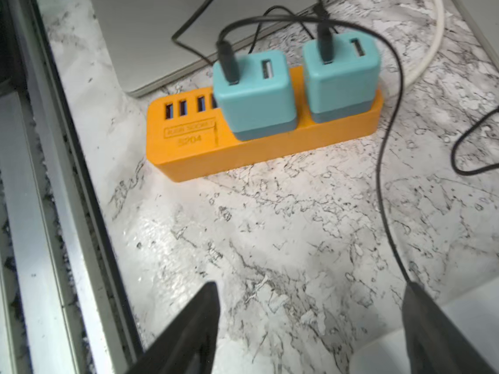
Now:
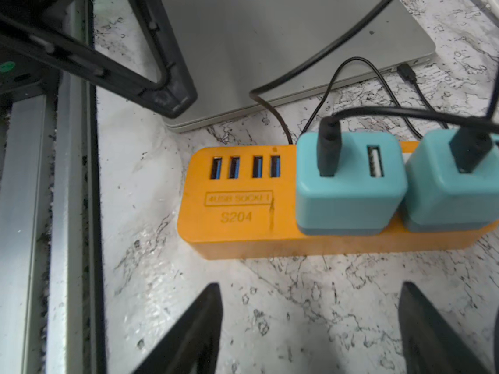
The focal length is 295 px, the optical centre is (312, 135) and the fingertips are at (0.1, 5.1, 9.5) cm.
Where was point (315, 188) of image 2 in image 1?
[226, 94]
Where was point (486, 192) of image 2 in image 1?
[345, 73]
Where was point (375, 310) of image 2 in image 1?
[307, 188]
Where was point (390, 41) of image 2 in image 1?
out of view
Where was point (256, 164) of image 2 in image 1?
[200, 102]
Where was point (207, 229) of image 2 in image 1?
[168, 153]
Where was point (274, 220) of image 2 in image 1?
[218, 136]
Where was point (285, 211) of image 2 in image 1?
[225, 128]
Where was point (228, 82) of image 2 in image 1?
[170, 48]
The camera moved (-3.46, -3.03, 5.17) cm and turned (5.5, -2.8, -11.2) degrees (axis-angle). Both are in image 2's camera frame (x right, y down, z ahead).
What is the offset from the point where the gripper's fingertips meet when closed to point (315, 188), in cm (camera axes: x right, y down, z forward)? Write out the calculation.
Same point in image 1: (226, 94)
Lens distortion: small, but non-square pixels can throw off triangulation
Depth by eye ≈ 10.5 cm
Right of the camera = (x - centre x) · depth / focal length = (315 - 312) · 10.5 / 295 = 0.1 cm
Down from the camera = (y - centre y) · depth / focal length = (188 - 135) · 10.5 / 295 = 1.9 cm
Offset = (right, down, depth) - fingertips = (0.1, 1.9, 10.5) - (0.1, 5.1, 9.5) = (0.0, -3.2, 1.0) cm
If I closed now, would that point be between the fingertips? no
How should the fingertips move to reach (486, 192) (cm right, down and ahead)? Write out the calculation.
Same point in image 1: (345, 73)
Lens distortion: small
Corrected for the turn = (345, 73) rotated by (-5.5, 2.8, 11.2) degrees = (368, 110)
Disparity in x = 368 - 486 = -118 px
Pixels from centre = 368 - 312 = 56 px
Depth = (focal length · move right - pixels from centre · move ahead) / disparity = (295 · (-3.46) - 56 · 5.17) / (-118) = (-1020.7 - 289.52) / (-118) = -1310.22 / (-118) = 11.1 cm
Right of the camera ≈ 6.6 cm
Down from the camera ≈ 2.0 cm
Offset = (right, down, depth) - fingertips = (6.6, 2.0, 11.1) - (0.1, 5.1, 9.5) = (6.5, -3.1, 1.6) cm
If I closed now, would that point be between the fingertips? no
